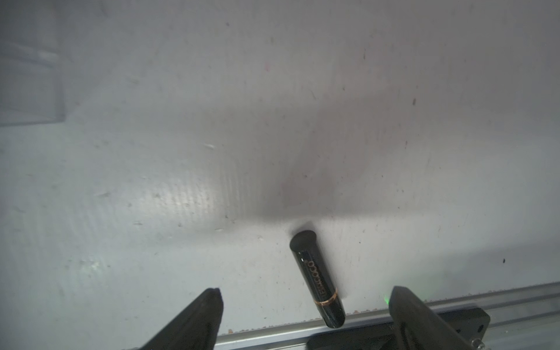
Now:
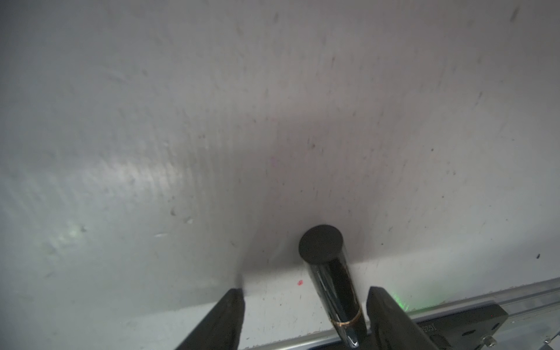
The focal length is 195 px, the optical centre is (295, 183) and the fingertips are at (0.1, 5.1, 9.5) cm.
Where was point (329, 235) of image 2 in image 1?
[307, 237]
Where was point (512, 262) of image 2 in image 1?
[481, 266]
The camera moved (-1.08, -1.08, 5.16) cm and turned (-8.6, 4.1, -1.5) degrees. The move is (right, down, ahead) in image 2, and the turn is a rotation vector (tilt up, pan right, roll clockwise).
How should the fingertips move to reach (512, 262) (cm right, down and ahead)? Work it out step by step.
Match in image 1: (481, 266)
Lens distortion: small
Without the rotation = (481, 266) rotated by (8.6, -4.1, 1.5) degrees = (446, 234)
Disparity in x = 446 - 512 = -66 px
Pixels from centre = 446 - 295 = 151 px
Depth = (focal length * move right - pixels from centre * move ahead) / disparity = (195 * (-1.08) - 151 * 5.16) / (-66) = (-210.6 - 779.16) / (-66) = -989.76 / (-66) = 15.0 cm
Right of the camera ~ 16.7 cm
Down from the camera ~ 5.7 cm
From the fingertips = (right, down, depth) - fingertips = (16.7, 5.7, 15.0) - (0.1, 5.1, 9.5) = (16.6, 0.6, 5.5) cm
Between the fingers? no
